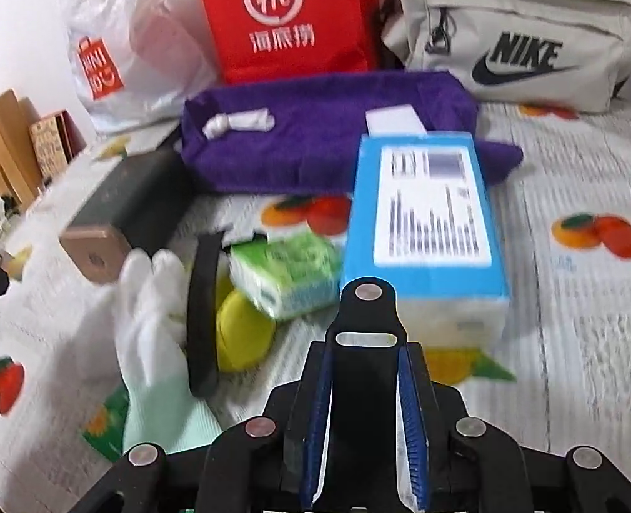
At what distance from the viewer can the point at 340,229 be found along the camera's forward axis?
310 mm

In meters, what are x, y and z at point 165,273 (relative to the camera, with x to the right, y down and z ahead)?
(-0.091, 0.010, 0.221)

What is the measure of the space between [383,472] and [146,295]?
158 mm

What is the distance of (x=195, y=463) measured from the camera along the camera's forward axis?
0.07m

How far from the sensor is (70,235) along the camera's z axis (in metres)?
0.28

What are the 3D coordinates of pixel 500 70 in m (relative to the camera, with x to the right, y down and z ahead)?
(0.218, -0.229, 0.389)

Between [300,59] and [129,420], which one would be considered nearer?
[129,420]

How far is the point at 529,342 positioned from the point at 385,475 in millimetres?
157

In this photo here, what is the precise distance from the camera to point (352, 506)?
0.307ft

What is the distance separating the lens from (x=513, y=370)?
0.20 metres

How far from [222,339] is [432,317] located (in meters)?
0.12

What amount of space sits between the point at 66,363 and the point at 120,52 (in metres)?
0.41

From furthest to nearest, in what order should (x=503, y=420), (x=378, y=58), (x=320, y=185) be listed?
(x=378, y=58) > (x=320, y=185) > (x=503, y=420)

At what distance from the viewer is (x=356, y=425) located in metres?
0.11

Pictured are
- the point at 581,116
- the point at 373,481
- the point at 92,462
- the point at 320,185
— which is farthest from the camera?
the point at 581,116

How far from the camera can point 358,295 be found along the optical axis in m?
0.14

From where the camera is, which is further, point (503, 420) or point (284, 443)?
point (503, 420)

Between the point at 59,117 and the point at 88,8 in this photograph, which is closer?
the point at 88,8

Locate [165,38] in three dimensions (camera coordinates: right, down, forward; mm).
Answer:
(-228, -313, 467)

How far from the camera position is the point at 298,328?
25.1 cm

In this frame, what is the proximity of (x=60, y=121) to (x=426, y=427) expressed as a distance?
1.05m

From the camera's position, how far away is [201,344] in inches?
8.61

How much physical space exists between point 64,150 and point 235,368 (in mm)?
903
